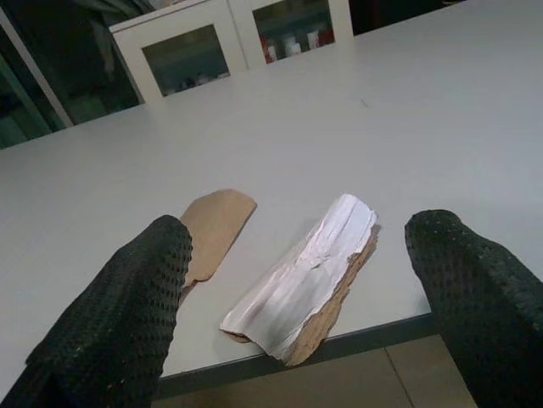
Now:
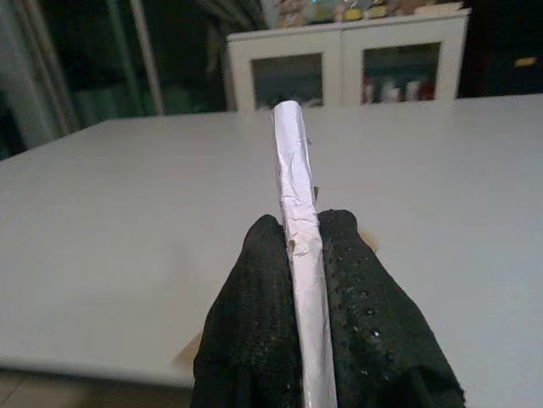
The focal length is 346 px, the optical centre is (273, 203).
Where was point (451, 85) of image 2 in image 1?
[346, 25]
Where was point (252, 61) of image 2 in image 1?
[144, 49]
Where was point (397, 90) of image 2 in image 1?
[299, 44]
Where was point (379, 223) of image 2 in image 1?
[258, 180]
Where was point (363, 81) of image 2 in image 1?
[262, 42]
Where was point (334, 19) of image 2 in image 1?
out of view
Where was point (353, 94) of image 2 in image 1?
[256, 58]
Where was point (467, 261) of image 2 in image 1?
[335, 193]
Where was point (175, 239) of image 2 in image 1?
[52, 256]
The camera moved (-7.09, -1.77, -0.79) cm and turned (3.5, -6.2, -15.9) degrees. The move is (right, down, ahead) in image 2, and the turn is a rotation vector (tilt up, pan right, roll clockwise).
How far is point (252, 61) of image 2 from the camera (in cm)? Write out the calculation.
Same point in image 1: (144, 49)
Lens distortion: small
With the camera's turn undone = (144, 49) rotated by (-3.5, 6.2, 15.9) degrees = (229, 55)
Shift in x = 229 - 252 = -23 px
Pixels from centre = 229 - 273 = -44 px
Depth = (focal length * move right - pixels from centre * move ahead) / shift = (346 * (-7.09) - (-44) * (-0.79)) / (-23) = (-2453.14 - 34.76) / (-23) = -2487.9 / (-23) = 108.2 cm
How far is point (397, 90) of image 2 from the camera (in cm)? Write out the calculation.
Same point in image 1: (299, 44)
Lens distortion: small
With the camera's turn undone = (299, 44) rotated by (-3.5, 6.2, 15.9) degrees = (375, 84)
Shift in x = 375 - 397 = -22 px
Pixels from centre = 375 - 273 = 102 px
Depth = (focal length * move right - pixels from centre * move ahead) / shift = (346 * (-7.09) - 102 * (-0.79)) / (-22) = (-2453.14 - (-80.58)) / (-22) = -2372.56 / (-22) = 107.8 cm
